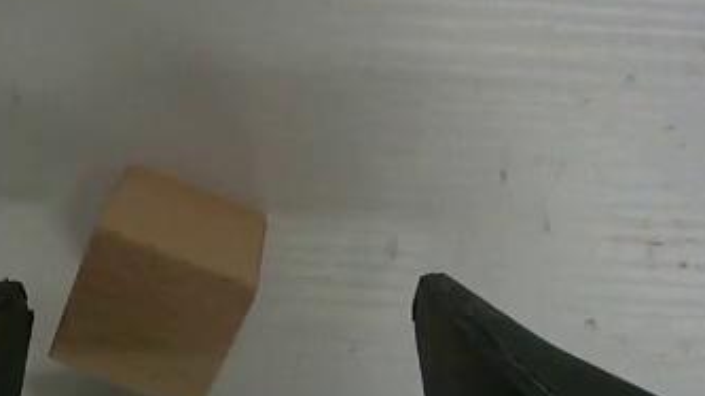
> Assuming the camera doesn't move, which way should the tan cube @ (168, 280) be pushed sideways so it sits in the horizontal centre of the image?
Right
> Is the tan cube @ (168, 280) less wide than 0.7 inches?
No
